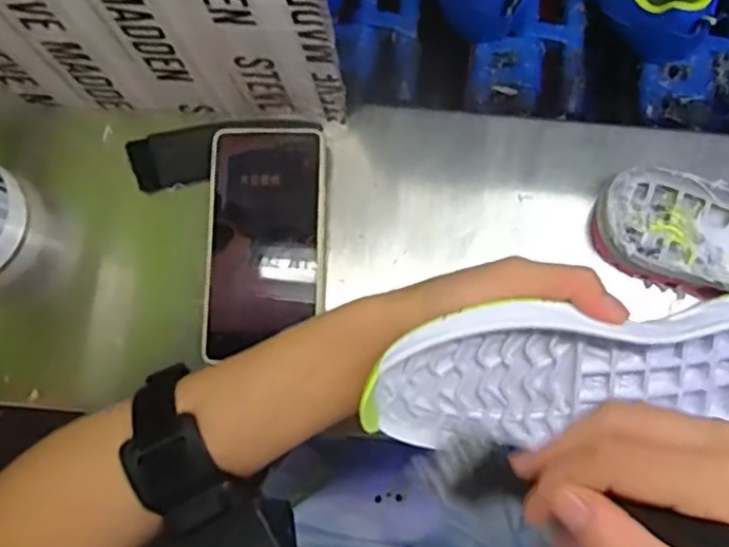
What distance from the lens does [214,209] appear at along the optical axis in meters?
0.488

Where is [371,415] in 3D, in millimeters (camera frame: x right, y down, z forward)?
(6, 64, 309)

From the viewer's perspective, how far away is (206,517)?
33.9cm

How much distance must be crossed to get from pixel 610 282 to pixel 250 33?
0.290 metres

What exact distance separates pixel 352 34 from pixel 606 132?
0.722 feet

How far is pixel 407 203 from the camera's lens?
483 millimetres

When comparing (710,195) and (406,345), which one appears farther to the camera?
(710,195)

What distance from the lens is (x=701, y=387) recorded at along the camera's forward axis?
0.319m

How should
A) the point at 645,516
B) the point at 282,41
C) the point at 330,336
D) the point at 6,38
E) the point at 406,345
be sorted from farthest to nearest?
the point at 6,38
the point at 282,41
the point at 330,336
the point at 406,345
the point at 645,516

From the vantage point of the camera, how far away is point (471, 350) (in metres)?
0.307

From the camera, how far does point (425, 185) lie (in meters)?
0.486

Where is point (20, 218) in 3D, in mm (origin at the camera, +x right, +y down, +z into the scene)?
(-238, -41, 514)

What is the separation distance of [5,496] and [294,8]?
0.287m

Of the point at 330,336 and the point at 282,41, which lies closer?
the point at 330,336

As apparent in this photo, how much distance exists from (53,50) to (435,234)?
279mm

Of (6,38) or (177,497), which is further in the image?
(6,38)

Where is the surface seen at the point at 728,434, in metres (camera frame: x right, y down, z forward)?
(0.133, 0.058, 0.224)

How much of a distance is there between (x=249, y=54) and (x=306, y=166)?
85mm

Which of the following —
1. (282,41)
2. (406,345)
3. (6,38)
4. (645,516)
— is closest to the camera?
(645,516)

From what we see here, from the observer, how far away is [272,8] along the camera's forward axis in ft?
1.273

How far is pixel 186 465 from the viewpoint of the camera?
0.331 metres

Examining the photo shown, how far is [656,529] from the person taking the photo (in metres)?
0.224

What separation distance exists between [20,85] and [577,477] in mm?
475
